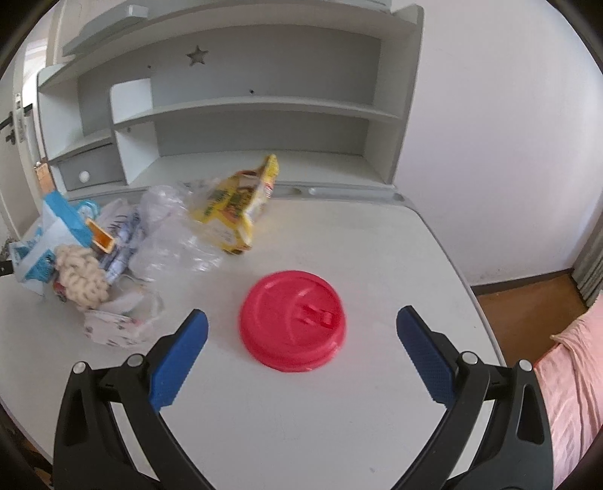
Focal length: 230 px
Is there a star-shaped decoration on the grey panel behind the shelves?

Yes, there is a star-shaped decoration on the panel.

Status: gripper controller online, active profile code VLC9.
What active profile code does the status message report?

VLC9

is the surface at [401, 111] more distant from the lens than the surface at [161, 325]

Yes.

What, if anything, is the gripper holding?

The gripper is not holding anything.

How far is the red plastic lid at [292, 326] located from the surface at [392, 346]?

8.3 centimeters.

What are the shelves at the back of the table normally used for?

They are normally used for storing or displaying items.

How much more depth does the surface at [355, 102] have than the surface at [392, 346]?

24.2 centimeters.

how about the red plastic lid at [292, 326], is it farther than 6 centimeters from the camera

Yes.

